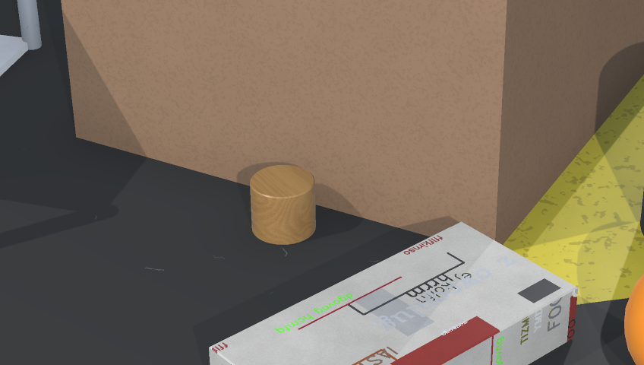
Question: Quick one: depth of the cylinder?
Answer: 90.1 cm

Question: How wide should I open the fingers to get around the cylinder?
Answer: 3.8 cm

